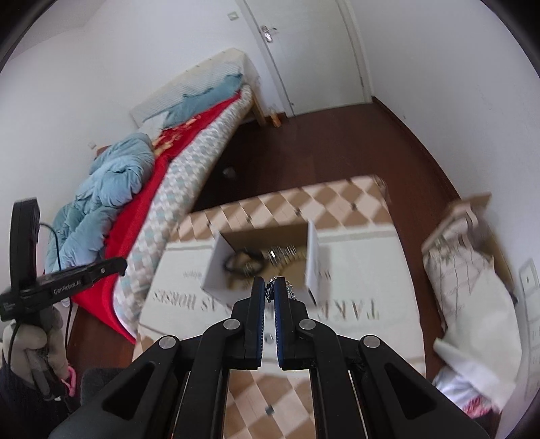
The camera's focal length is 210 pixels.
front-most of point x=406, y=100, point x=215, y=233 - Point x=215, y=233
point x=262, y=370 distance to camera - 271mm
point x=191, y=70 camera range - 1568mm
